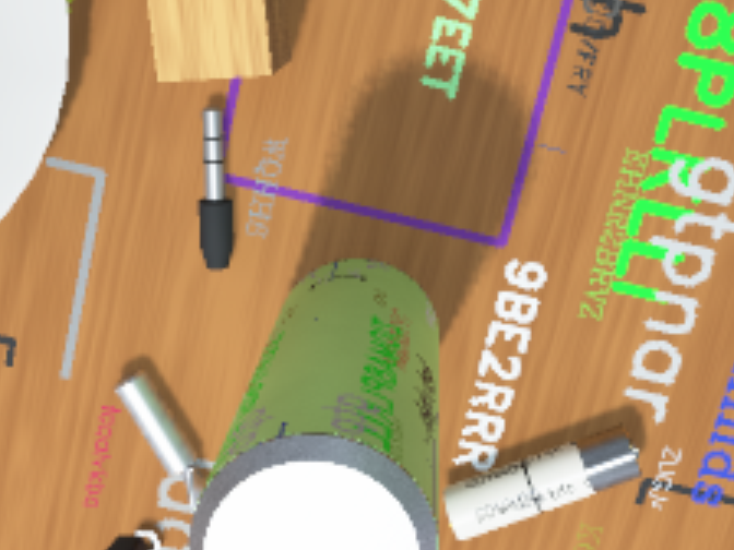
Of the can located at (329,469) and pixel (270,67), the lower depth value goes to the can located at (329,469).
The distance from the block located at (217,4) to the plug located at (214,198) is 7.0 cm.
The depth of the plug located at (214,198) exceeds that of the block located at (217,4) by 5.0 cm.
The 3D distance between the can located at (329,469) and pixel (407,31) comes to 15.6 cm.
